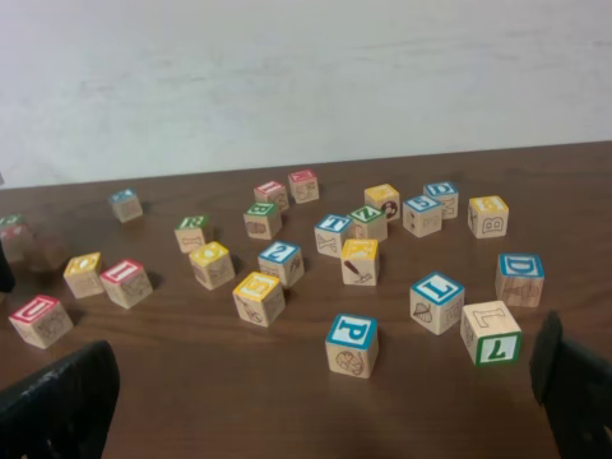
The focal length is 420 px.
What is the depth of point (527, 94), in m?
0.56
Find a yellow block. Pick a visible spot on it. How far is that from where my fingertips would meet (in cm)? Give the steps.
Where the fingertips would meet: pixel (321, 379), depth: about 9.5 cm
Yellow block: pixel (358, 247), depth: about 36.9 cm
Forward = object depth - fingertip depth = 36.9 - 9.5 = 27.4 cm
Right of the fingertips: about 3.3 cm
Down from the fingertips: about -1.7 cm
Straight-line distance = sqrt(forward^2 + right^2 + down^2) = sqrt(27.4^2 + 3.3^2 + (-1.7)^2) = 27.7 cm
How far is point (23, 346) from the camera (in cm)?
36.0
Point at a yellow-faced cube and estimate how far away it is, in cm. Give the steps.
Location: (259, 292)
Edge pixels: (241, 317), (279, 279)
Span in the image = sqrt((279 - 241)^2 + (317 - 279)^2) = 54 px
Actual span: about 4.7 cm
Depth = focal length * actual span / span in the image = 420 * 4.7 / 54 = 36.6 cm
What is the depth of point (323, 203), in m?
0.52
